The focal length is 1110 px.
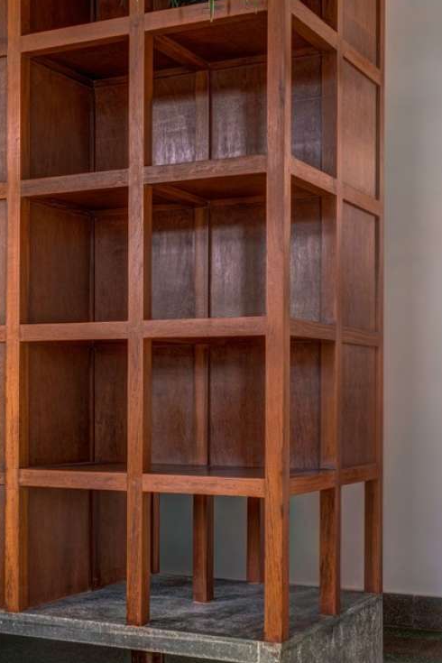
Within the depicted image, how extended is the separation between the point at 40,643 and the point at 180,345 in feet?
5.63

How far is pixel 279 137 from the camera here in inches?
114

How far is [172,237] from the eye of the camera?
373 centimetres

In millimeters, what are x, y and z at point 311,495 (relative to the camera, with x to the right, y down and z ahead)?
(421, 765, 5120)

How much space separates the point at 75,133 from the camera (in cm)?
368

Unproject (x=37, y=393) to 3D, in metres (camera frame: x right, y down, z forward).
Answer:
(-0.57, 0.19, 3.41)

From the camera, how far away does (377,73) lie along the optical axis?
3653 mm

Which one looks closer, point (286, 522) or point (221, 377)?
point (286, 522)

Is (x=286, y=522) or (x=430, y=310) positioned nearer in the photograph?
(x=286, y=522)

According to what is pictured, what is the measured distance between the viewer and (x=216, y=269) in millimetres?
3678

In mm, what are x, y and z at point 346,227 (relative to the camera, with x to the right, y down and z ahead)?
(381, -313, 3376)

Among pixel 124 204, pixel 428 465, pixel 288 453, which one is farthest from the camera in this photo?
pixel 428 465

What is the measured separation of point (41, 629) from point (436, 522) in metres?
2.22

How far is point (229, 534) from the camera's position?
5.12 m

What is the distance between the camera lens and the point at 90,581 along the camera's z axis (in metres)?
3.66

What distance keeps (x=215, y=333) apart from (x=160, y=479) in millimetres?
431

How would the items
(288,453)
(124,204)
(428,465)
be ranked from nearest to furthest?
(288,453)
(124,204)
(428,465)

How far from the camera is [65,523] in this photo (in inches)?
139

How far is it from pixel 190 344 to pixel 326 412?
631mm

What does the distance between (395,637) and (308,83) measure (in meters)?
2.50

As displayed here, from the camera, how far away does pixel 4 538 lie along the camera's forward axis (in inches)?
129

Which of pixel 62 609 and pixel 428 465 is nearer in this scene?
pixel 62 609

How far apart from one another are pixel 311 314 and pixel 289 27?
0.91 m
